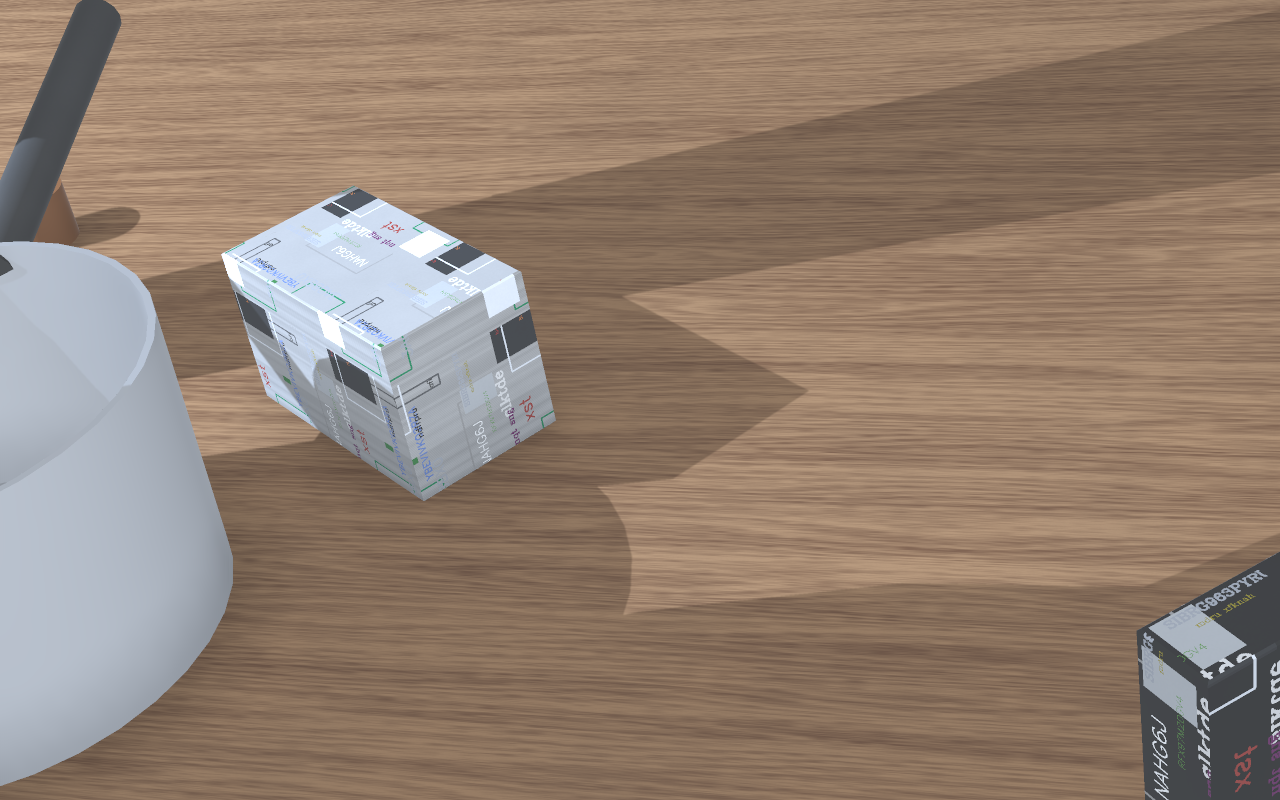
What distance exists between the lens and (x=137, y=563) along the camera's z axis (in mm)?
771

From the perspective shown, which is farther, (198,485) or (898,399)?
(898,399)

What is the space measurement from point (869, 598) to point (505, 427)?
0.18 meters

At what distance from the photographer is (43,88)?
93.7 centimetres

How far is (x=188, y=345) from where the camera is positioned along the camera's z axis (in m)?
1.00

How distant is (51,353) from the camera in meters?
0.89

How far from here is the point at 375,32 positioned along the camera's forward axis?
1.26m

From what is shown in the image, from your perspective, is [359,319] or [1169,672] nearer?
[1169,672]

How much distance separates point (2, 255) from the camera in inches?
33.98

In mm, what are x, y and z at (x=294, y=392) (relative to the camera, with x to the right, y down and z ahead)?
(-147, -3, 923)

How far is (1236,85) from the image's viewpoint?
103.5 cm

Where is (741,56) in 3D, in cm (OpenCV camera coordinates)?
(5.4, -18.3, 115.1)

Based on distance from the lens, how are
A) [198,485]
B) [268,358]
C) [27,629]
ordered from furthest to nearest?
1. [268,358]
2. [198,485]
3. [27,629]

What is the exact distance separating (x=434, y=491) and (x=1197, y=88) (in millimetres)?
432

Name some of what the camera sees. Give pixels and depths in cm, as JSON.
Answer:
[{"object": "box", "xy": [392, 338], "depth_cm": 83.1}]

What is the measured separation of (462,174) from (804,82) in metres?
0.18

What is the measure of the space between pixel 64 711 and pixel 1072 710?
35.0 cm

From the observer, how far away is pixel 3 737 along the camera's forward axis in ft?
2.49
